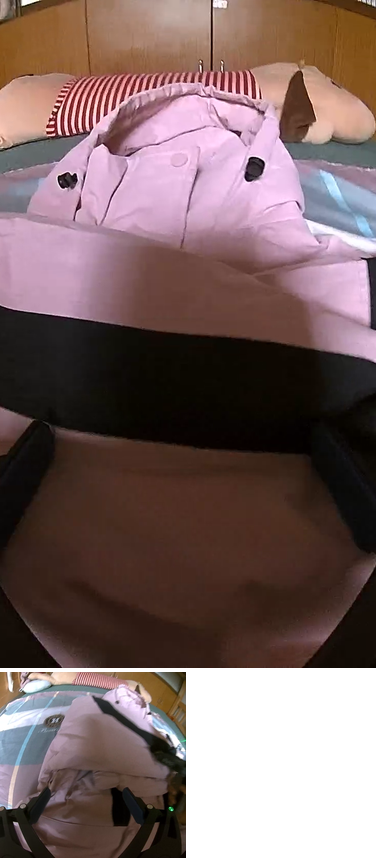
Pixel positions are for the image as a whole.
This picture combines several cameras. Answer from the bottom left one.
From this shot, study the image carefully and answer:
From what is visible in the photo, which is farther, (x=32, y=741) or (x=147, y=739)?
(x=32, y=741)

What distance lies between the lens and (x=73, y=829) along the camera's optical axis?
0.090m

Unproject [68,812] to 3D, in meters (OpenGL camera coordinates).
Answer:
(-0.032, -0.066, -0.106)

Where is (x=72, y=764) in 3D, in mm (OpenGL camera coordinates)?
(-30, 1, -127)

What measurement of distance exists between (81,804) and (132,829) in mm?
107

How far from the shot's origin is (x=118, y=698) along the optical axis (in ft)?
0.914

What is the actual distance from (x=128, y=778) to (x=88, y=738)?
0.092 m

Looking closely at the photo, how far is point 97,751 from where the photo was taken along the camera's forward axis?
127 millimetres

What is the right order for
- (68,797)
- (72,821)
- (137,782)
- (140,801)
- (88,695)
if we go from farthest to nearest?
(88,695)
(137,782)
(68,797)
(72,821)
(140,801)

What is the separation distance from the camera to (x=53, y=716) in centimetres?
25.7

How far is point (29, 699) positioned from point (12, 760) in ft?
1.506

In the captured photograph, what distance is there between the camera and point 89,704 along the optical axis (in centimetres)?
17.7

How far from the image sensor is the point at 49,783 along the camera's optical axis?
12.3 centimetres

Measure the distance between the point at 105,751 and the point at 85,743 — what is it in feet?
0.107

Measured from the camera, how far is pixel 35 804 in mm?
66

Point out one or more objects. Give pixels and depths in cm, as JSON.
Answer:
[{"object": "round logo", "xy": [53, 720], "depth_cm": 24.5}, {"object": "large pink padded coat", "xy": [100, 746], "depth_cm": 13.0}]

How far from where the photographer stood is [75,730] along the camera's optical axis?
0.456 ft

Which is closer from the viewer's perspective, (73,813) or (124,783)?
(73,813)
